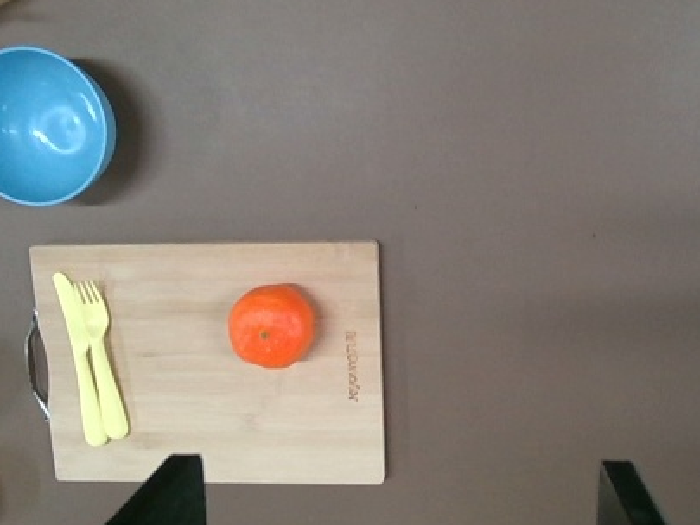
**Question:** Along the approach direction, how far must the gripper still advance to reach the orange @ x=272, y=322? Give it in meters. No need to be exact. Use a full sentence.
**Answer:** The forward distance from the fingertips along the approach axis to the orange @ x=272, y=322 is 0.41 m.

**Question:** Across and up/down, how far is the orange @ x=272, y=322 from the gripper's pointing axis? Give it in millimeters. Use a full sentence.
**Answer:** It's 138 mm to the left and 41 mm down in the gripper's frame.

